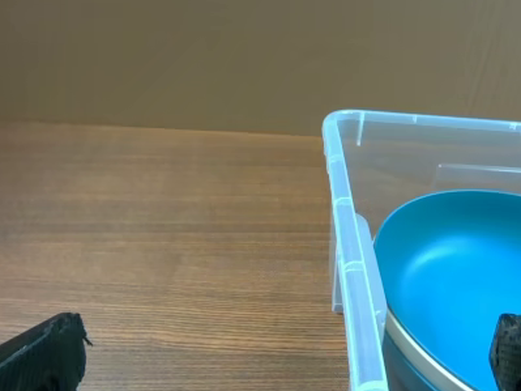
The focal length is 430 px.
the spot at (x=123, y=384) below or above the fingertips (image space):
below
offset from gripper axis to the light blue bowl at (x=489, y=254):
right: 0.16 m and down: 0.13 m
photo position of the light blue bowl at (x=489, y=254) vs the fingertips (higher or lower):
higher
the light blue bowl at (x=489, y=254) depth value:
0.34 m
